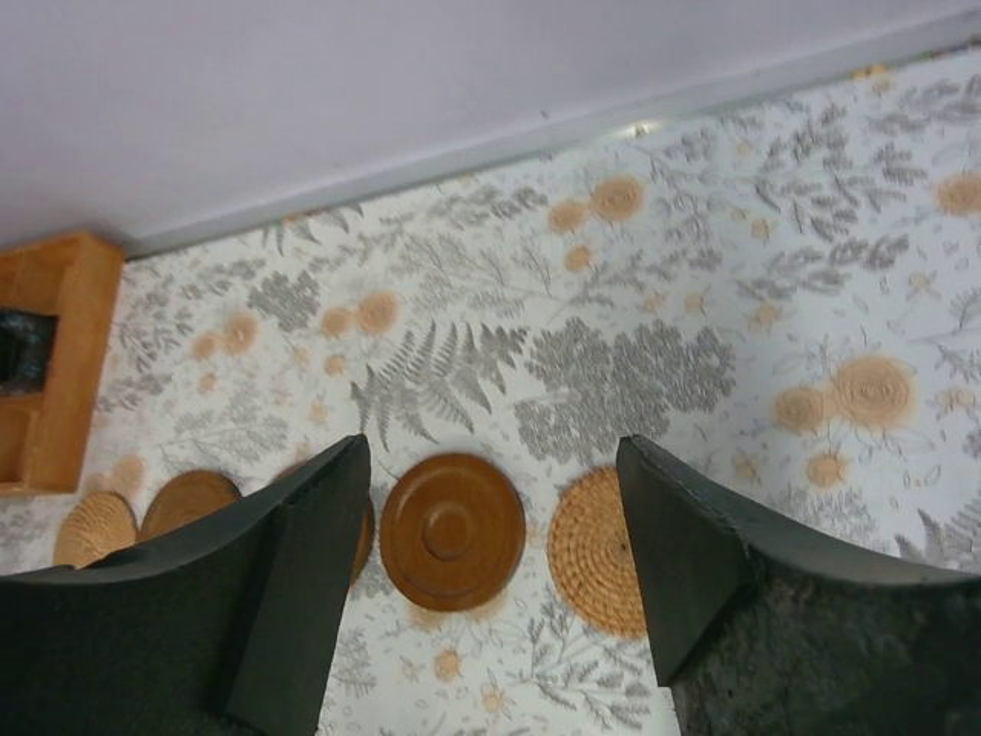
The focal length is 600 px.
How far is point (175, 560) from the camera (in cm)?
7.2
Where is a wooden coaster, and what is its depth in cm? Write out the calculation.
Location: (454, 514)
Opposite edges: (452, 454), (452, 611)
Apparent size = 611 - 454 = 157 px
Actual size ≈ 10.6 cm
Distance from the camera = focal length × actual size / apparent size = 600 × 10.6 / 157 = 40.5 cm
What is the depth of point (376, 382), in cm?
48.8
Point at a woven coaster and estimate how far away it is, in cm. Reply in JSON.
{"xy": [100, 525], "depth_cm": 54.2}
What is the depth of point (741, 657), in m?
0.075
